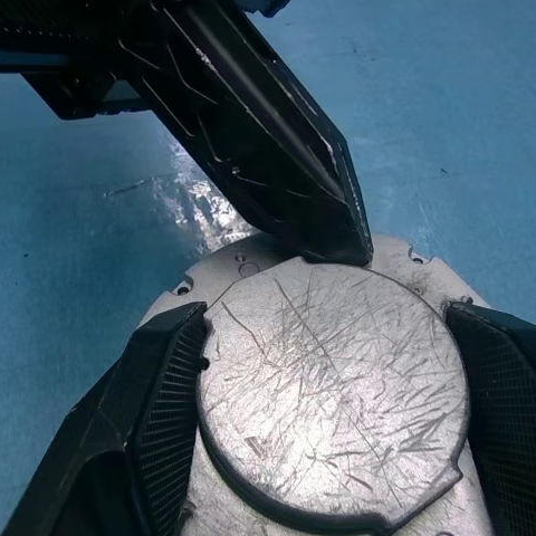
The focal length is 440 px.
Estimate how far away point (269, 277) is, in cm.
10.2
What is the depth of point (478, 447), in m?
0.083
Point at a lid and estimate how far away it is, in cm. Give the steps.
Location: (332, 391)
Opposite edges: (199, 378), (466, 417)
Apparent span = √((466 - 199)² + (417 - 378)²) = 270 px
True span ≈ 5.0 cm
Distance from the camera = focal length · true span / apparent span = 440 · 5.0 / 270 = 8.1 cm
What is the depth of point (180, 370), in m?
0.080
